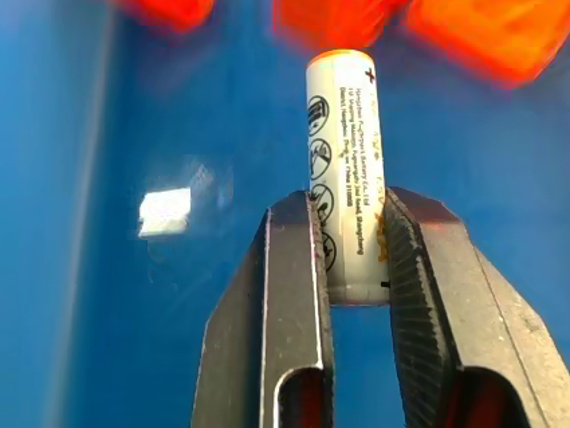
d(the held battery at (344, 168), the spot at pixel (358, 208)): 0.9 centimetres
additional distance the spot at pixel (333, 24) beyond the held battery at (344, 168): 2.6 centimetres
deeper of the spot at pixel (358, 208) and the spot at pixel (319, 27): The spot at pixel (319, 27)
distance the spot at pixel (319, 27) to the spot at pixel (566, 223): 8.2 centimetres
